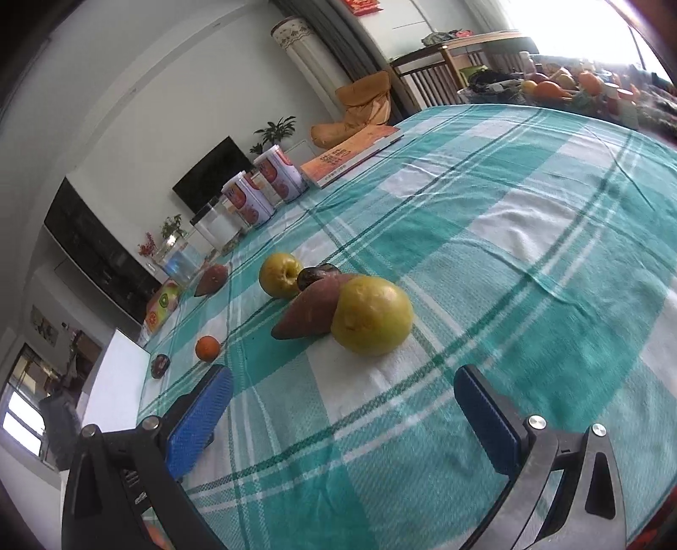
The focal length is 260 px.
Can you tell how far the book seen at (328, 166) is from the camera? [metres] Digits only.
0.474
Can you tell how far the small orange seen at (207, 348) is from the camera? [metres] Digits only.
0.275
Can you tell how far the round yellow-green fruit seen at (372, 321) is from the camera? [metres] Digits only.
0.145
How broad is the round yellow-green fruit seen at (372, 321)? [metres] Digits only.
0.047
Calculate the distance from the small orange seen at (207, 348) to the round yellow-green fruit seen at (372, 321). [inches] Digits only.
8.9
